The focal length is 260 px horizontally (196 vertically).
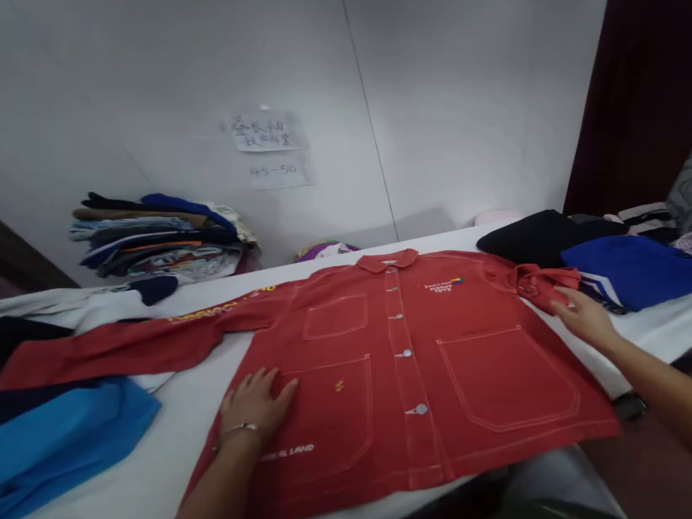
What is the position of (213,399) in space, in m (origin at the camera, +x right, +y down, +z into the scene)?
(-0.213, 0.320, 0.545)

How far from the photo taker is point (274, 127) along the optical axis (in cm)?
129.1

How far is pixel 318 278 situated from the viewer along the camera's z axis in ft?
2.713

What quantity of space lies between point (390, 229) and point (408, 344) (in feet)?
4.229

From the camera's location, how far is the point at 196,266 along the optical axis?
1.267 metres

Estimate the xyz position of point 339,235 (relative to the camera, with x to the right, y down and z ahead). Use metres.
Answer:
(-0.025, -0.194, 1.683)

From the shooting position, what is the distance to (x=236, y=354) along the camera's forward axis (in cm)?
62.8

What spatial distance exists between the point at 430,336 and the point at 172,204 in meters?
1.335

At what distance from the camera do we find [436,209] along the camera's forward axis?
1.631m

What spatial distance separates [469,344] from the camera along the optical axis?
0.457 meters

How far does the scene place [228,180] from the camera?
56.28 inches

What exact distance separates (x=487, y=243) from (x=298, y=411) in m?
0.747

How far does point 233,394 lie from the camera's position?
509 mm

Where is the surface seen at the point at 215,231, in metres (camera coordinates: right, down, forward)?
(-0.502, -0.156, 1.276)

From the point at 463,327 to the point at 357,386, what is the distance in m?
0.240

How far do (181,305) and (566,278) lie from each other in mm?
964

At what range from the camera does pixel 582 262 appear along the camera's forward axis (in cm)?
49.5
